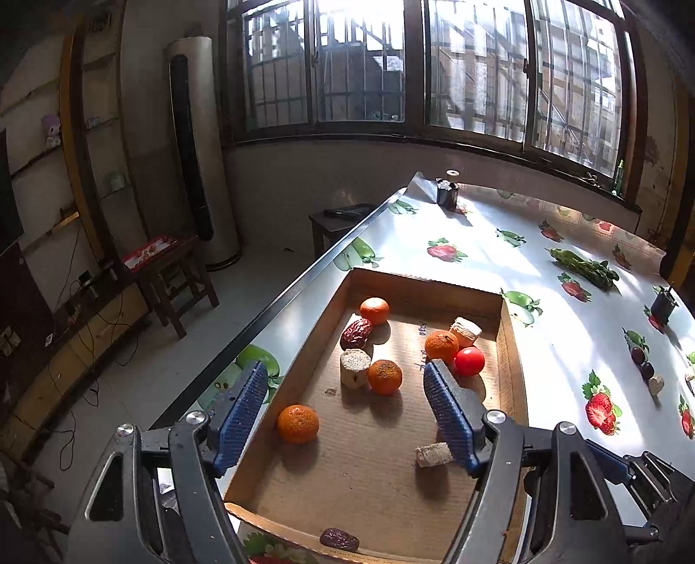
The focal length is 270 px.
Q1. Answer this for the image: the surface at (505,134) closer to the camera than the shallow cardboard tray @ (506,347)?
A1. No.

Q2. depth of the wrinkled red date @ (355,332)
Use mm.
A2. Roughly 264 mm.

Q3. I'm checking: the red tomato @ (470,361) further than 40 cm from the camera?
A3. No.

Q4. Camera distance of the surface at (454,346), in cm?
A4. Roughly 24.4 cm.

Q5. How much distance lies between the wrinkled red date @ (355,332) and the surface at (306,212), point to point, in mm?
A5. Roughly 1555 mm.

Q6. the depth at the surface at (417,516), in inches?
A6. Roughly 5.6 in.

